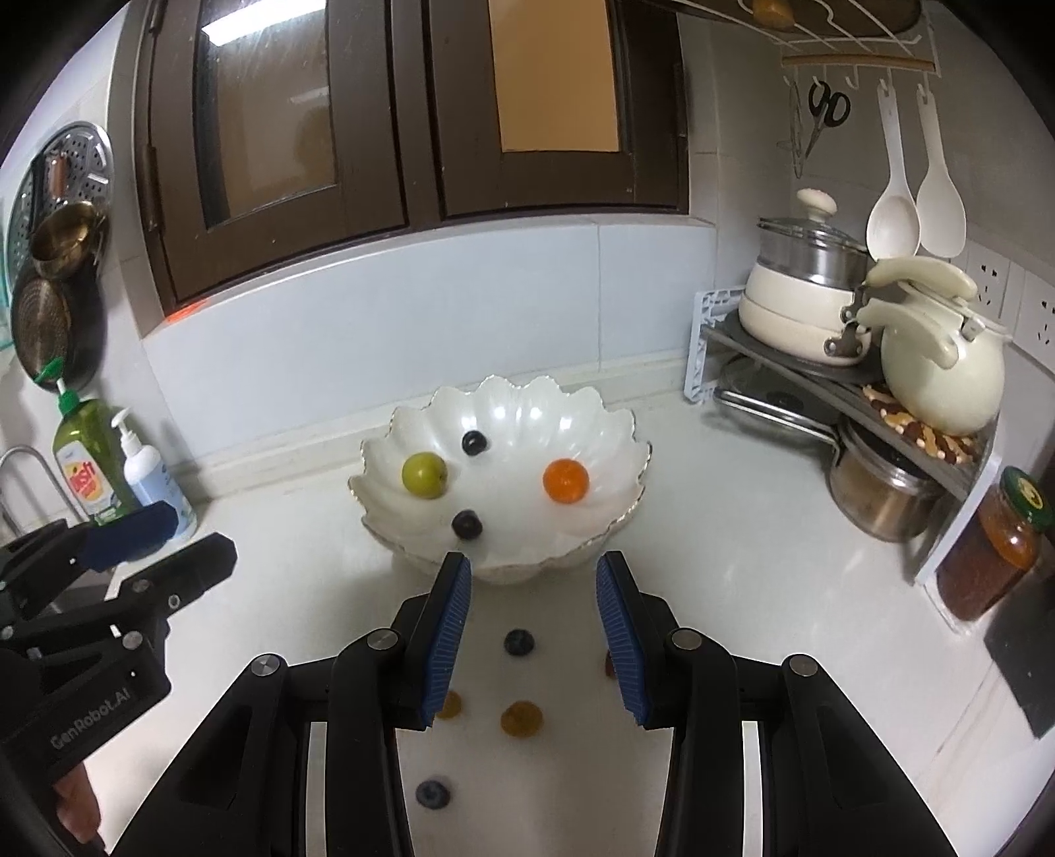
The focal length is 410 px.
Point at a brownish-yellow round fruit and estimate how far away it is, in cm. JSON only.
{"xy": [521, 721], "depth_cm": 22.2}
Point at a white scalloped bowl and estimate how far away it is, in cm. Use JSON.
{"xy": [536, 424], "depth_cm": 47.9}
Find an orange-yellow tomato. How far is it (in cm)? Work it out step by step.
Position in the image: (566, 480)
Edges: (542, 481), (589, 481)
Span in pixels = 589 − 542 = 47 px
Actual span ≈ 4.4 cm
Distance = focal length × actual span / span in pixels = 410 × 4.4 / 47 = 38.4 cm
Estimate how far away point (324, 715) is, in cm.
6.1
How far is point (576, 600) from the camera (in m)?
0.32
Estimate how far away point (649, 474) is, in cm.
44.1
